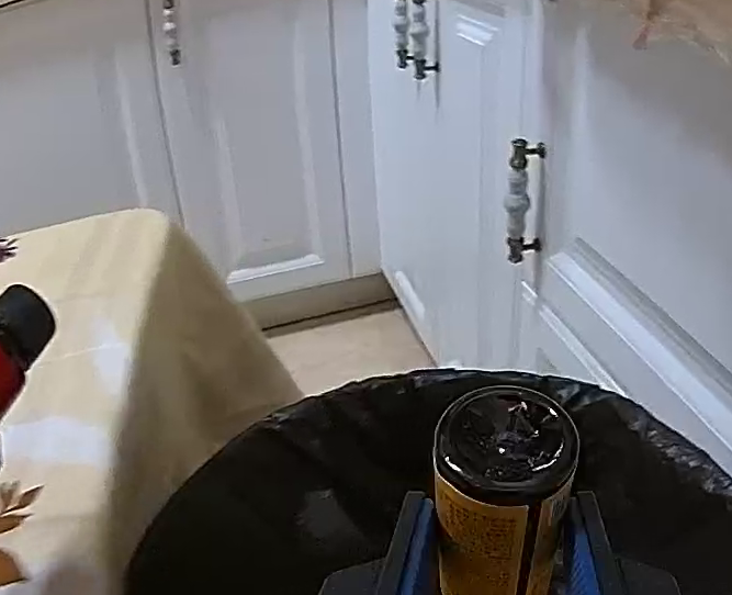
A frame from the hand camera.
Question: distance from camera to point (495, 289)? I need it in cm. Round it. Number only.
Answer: 74

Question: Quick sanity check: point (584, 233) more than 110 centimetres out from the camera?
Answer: No

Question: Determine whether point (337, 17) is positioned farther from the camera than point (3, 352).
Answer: Yes

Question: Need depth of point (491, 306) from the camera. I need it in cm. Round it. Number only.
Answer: 77

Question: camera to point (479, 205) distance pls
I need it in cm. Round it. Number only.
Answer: 73

